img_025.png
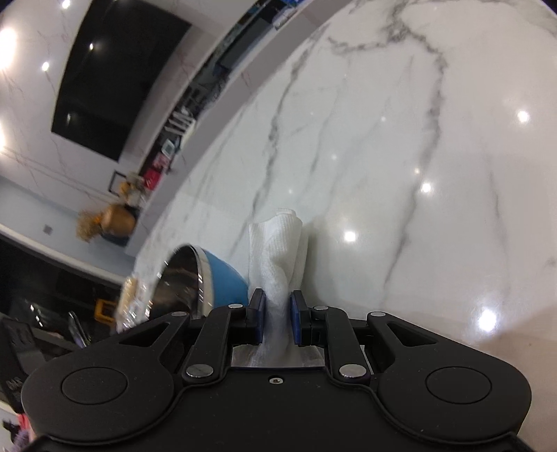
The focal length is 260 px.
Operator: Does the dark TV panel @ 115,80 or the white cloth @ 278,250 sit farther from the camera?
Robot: The dark TV panel
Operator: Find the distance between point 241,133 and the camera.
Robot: Approx. 0.401 m
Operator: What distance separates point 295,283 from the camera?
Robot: Approx. 0.149 m
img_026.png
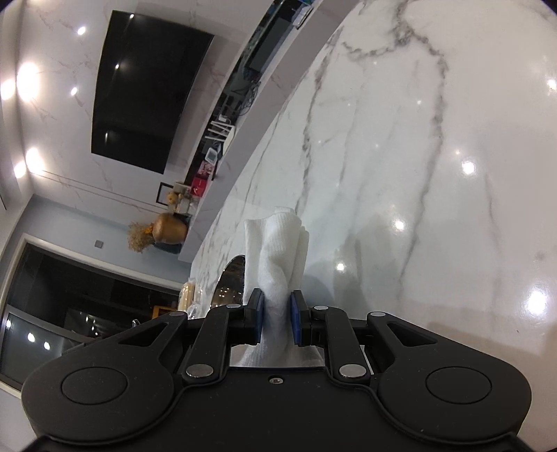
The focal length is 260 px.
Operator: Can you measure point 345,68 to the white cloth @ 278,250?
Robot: Approx. 0.289 m
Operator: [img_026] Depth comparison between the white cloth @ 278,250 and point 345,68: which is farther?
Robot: Point 345,68
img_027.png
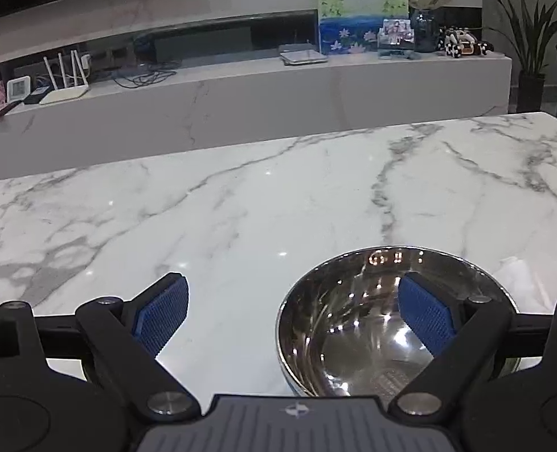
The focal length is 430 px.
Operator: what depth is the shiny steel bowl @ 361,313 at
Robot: Approx. 0.239 m
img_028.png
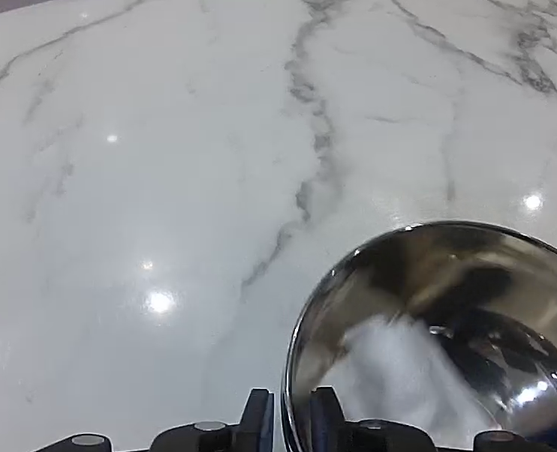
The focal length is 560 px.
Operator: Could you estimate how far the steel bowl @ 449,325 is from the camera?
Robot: Approx. 0.175 m
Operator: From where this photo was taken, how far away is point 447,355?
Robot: Approx. 0.173 m
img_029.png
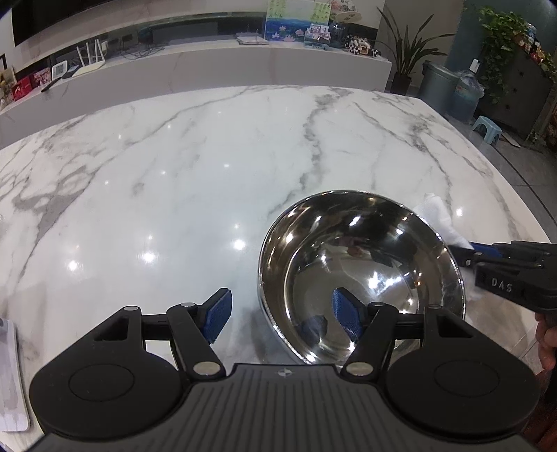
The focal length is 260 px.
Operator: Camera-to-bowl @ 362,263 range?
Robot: Approx. 0.173 m
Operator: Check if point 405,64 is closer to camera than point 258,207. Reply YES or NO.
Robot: NO
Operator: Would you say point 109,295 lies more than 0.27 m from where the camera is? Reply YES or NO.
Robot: NO
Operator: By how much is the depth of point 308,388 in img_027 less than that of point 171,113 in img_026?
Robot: 1.301 m
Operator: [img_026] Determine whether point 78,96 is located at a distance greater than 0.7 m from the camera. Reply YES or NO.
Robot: YES
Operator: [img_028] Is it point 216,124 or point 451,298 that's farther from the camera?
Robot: Point 216,124
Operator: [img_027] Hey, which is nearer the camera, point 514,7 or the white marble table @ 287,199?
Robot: The white marble table @ 287,199
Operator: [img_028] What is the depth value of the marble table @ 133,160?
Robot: Approx. 0.295 m
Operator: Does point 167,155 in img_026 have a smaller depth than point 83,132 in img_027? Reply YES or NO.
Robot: NO
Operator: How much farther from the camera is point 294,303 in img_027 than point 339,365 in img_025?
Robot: 0.166 m
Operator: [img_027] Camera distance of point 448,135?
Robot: Approx. 0.561 m
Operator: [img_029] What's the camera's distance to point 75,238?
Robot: Approx. 0.198 m
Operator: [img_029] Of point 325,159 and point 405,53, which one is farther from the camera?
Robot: Point 405,53
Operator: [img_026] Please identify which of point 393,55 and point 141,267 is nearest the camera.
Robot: Point 393,55
